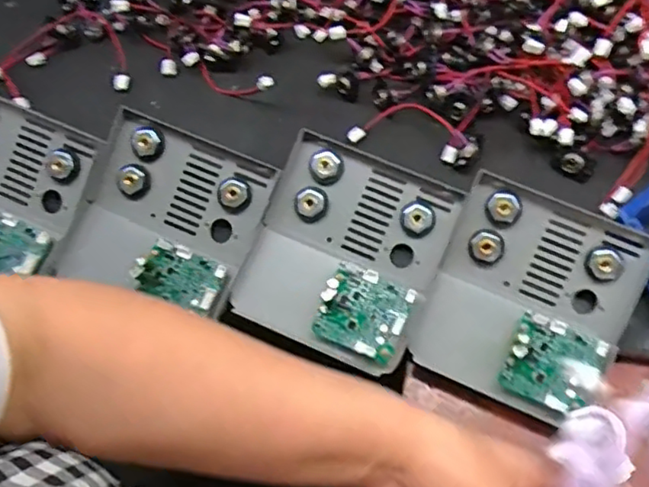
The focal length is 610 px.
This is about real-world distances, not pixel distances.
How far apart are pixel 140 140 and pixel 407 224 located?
24.7 cm

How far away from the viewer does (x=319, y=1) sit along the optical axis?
635 millimetres

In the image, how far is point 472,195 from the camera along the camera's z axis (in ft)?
1.667

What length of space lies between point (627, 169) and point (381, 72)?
253 mm

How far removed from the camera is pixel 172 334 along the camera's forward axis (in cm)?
28.6

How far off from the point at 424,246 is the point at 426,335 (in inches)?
3.00

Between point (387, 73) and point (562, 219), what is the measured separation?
0.761 ft

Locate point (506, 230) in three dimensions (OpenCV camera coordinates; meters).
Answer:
(0.154, -0.011, 0.509)

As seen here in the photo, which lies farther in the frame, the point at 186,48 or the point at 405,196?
the point at 186,48

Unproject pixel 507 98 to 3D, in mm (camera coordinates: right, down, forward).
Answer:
(178, -141, 584)

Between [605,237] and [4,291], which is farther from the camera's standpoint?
[605,237]

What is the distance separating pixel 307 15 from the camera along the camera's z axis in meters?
0.639

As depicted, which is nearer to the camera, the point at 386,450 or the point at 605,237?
the point at 386,450

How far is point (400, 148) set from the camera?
0.643 m

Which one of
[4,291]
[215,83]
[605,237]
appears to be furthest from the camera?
[215,83]

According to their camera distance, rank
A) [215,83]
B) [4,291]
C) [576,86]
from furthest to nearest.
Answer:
[215,83] > [576,86] > [4,291]

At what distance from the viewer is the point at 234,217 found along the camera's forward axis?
1.796 ft

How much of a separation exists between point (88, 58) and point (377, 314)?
0.405 m

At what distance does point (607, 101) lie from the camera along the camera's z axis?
0.554 meters

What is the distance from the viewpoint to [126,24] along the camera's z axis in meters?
0.641

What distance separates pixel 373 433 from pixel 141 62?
47.9cm

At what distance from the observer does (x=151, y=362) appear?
282 millimetres

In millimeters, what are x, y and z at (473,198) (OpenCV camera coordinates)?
(126, -38, 508)
